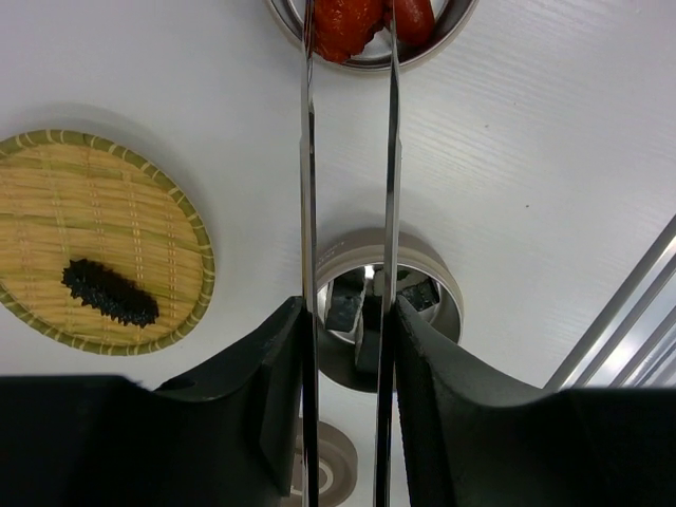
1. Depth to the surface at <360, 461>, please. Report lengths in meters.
Roughly 0.413 meters.
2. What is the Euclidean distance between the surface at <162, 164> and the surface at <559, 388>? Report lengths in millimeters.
I'd say 377 millimeters.
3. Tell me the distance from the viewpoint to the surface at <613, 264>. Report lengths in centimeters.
It's 31.2 centimeters away.
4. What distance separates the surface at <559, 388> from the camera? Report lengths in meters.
That's 0.366 meters.
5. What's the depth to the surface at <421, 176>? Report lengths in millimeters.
Its depth is about 286 millimeters.
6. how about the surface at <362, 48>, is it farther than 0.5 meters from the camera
no
